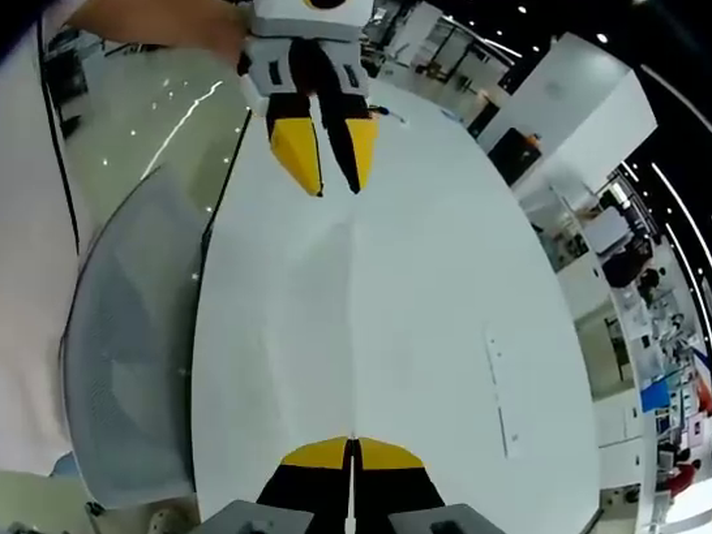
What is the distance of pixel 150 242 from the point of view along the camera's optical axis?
1.016ft

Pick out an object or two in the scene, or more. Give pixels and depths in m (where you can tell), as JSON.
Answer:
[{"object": "clear zip bag", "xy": [354, 323]}, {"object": "grey mesh chair", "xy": [127, 364]}, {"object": "white table", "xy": [464, 270], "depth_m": 0.661}]

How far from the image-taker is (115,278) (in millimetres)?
238

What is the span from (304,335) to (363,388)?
12.4 centimetres

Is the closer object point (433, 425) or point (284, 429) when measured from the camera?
point (284, 429)

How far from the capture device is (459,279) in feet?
2.068

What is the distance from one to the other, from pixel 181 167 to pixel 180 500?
225.6cm

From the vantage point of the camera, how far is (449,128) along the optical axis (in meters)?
1.365

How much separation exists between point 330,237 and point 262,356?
0.267 meters

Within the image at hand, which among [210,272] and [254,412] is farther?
[210,272]

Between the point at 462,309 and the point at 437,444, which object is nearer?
the point at 437,444

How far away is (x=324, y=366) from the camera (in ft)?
1.286

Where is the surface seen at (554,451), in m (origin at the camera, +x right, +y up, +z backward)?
(0.543, -0.464, -0.465)

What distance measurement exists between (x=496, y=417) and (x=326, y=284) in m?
0.442

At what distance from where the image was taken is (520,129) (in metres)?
2.412

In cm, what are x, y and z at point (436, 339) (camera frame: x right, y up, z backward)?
(15.6, -13.7, -50.4)

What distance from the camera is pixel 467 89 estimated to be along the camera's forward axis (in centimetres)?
511.5

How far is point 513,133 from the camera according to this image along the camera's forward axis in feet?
7.505
